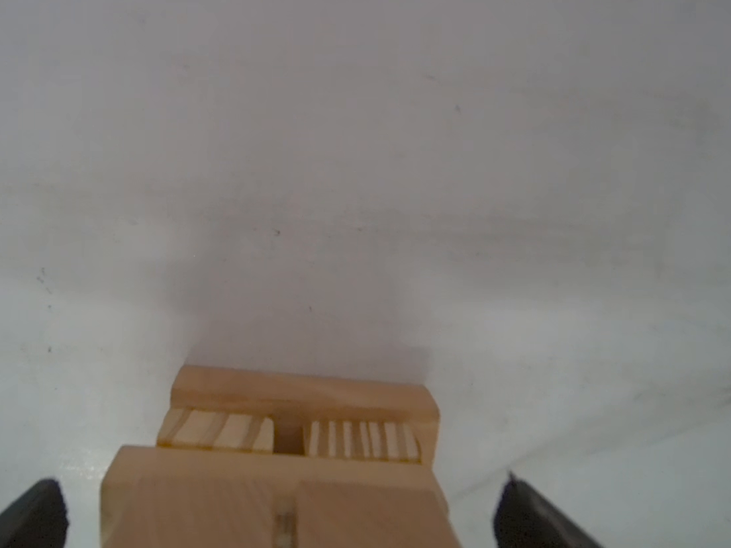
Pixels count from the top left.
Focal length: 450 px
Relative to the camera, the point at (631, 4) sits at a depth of 0.131 m.
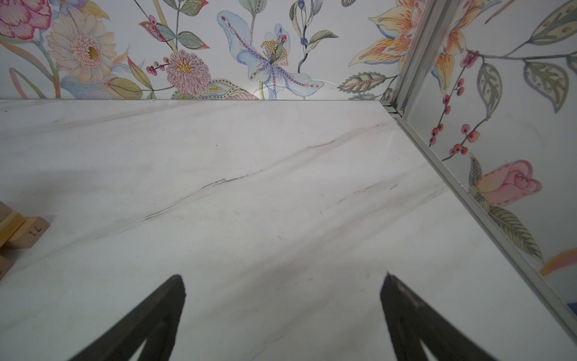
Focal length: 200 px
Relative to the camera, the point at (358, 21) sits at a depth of 0.382 m.
